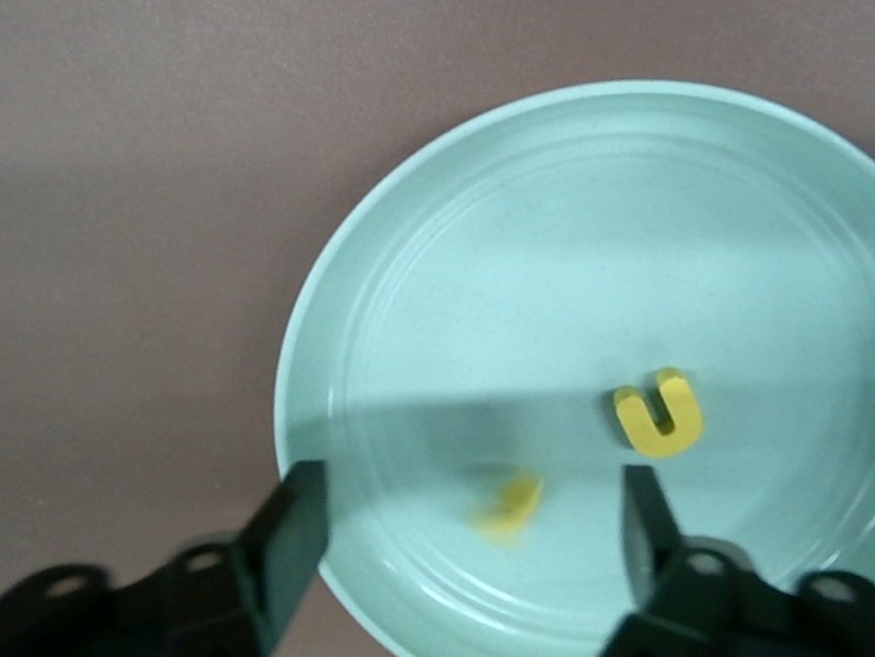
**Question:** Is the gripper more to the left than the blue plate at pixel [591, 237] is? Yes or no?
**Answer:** Yes.

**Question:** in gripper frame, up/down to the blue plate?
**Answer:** Estimate: 61mm up.

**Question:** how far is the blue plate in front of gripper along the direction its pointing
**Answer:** 35mm from the fingertips.

